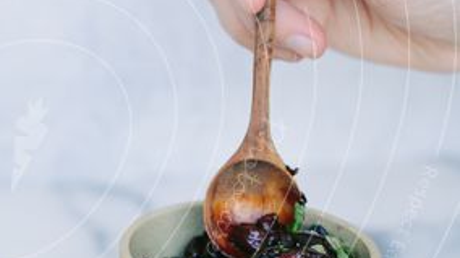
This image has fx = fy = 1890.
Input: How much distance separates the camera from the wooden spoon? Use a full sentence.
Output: The depth of the wooden spoon is 74.3 cm.
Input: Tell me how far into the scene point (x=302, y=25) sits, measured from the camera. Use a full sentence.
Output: The range from the camera to point (x=302, y=25) is 92.7 cm.
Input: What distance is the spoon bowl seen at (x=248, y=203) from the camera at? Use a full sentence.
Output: Along the camera's viewing axis, the spoon bowl seen at (x=248, y=203) is 73.5 cm out.
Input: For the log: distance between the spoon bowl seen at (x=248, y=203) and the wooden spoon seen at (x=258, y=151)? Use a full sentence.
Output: Measured in 3D, the distance from the spoon bowl seen at (x=248, y=203) to the wooden spoon seen at (x=258, y=151) is 2.2 cm.
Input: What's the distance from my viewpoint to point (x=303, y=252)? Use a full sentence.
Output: Point (x=303, y=252) lies at roughly 70.0 cm from the camera.
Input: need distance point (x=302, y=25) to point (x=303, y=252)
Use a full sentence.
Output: Point (x=302, y=25) and point (x=303, y=252) sit about 25.1 cm from each other.
